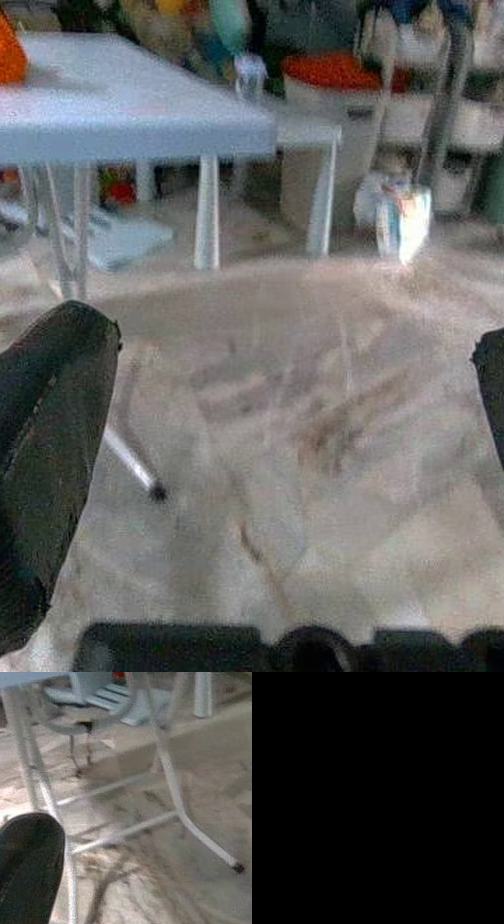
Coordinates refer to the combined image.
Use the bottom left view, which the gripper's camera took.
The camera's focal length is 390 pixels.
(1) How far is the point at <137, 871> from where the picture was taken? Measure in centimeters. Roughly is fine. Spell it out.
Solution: one hundred ten centimetres
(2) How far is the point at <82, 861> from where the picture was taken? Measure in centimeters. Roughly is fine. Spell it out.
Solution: one hundred fifteen centimetres
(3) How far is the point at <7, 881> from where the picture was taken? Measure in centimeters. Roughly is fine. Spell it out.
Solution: seven centimetres
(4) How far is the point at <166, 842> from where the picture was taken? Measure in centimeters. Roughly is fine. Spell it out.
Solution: one hundred eighteen centimetres
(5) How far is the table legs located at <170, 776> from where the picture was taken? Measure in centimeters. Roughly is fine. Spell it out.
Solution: one hundred six centimetres
